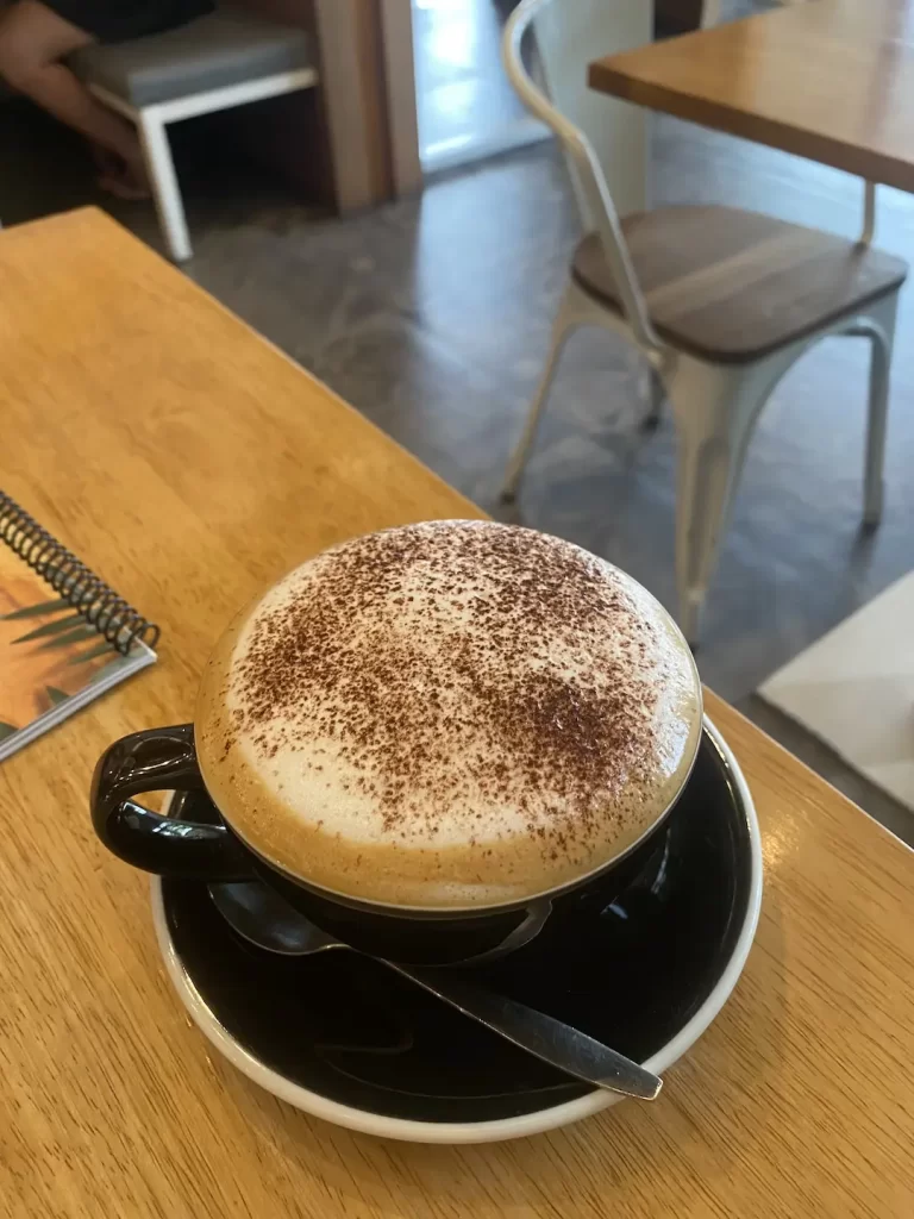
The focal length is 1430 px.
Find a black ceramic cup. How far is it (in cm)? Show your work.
Location: (331, 910)
Edge pixels: (92, 802), (608, 900)
Size in the image = √((608 − 92)² + (900 − 802)²) = 525 px
Physical size ≈ 12.0 cm
Distance = focal length × physical size ÷ size in the image = 1430 × 12.0 ÷ 525 = 32.7 cm
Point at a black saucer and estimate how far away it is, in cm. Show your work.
Location: (557, 975)
Edge pixels: (240, 1044), (752, 912)
Size in the image = √((752 − 240)² + (1044 − 912)²) = 529 px
Physical size ≈ 12.3 cm
Distance = focal length × physical size ÷ size in the image = 1430 × 12.3 ÷ 529 = 33.2 cm
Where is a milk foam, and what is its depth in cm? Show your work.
Location: (450, 716)
Edge pixels: (198, 738), (699, 694)
Size in the image = √((699 − 198)² + (738 − 694)²) = 503 px
Physical size ≈ 10.9 cm
Distance = focal length × physical size ÷ size in the image = 1430 × 10.9 ÷ 503 = 31.0 cm
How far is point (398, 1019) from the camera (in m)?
0.331
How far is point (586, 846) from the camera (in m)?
0.298
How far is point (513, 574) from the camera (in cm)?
34.1
